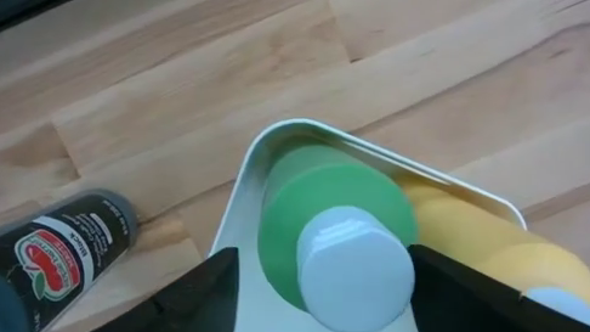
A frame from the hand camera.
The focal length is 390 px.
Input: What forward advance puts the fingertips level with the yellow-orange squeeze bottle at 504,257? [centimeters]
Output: 1.3
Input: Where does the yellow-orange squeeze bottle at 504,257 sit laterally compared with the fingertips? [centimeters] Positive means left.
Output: -5.9
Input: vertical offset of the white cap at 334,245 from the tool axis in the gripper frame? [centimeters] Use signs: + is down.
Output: -1.4
